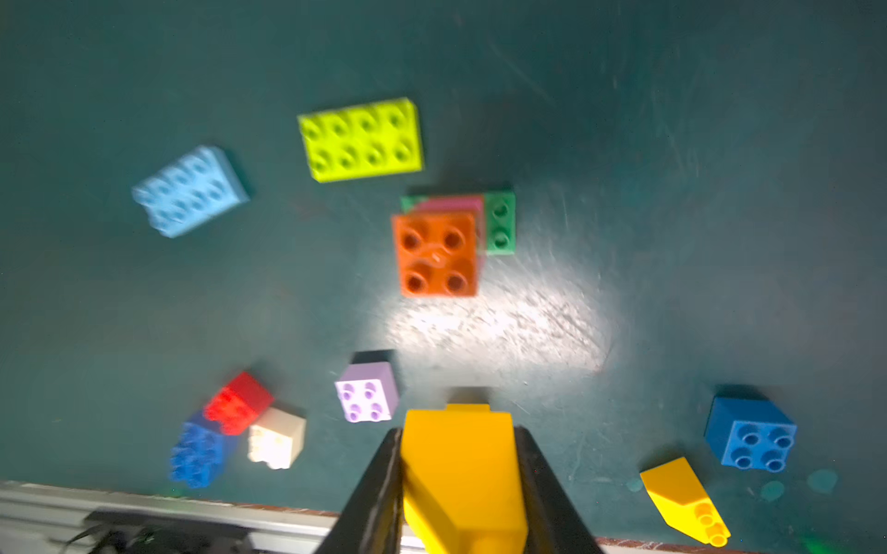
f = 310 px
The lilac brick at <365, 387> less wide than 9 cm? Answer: yes
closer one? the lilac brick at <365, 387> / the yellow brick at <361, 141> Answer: the yellow brick
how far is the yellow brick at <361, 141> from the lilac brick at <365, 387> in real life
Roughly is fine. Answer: about 14 cm
